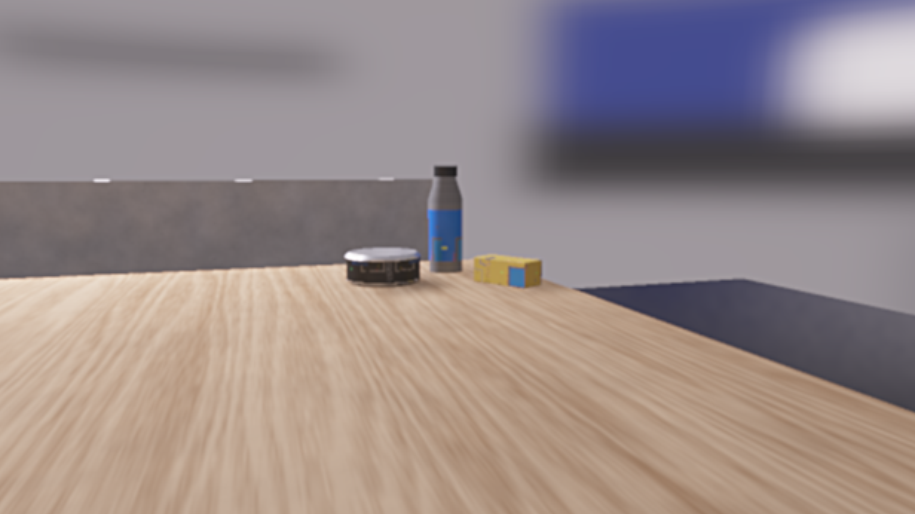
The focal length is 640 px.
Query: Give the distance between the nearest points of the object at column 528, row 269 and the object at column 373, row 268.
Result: About 6.2 centimetres
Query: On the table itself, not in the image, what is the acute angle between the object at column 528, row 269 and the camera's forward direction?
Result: About 46 degrees
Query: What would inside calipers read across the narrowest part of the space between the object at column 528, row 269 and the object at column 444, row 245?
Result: About 5.9 centimetres
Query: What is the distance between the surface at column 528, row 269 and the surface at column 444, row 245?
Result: About 14.1 centimetres
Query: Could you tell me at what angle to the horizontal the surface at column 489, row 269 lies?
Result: About 90 degrees
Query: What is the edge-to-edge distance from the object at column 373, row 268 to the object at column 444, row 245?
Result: About 4.6 centimetres
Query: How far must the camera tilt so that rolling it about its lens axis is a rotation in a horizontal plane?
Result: About 83 degrees
